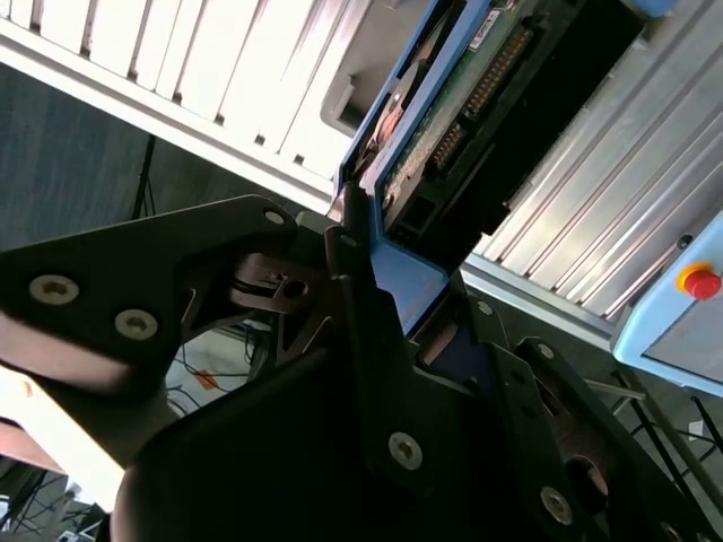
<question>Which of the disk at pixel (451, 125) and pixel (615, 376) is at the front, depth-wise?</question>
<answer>The disk at pixel (451, 125)</answer>
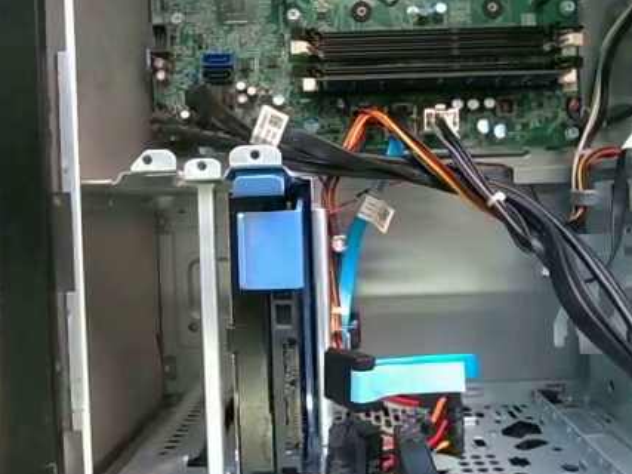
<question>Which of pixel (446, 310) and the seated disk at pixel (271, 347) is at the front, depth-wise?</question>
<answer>The seated disk at pixel (271, 347)</answer>
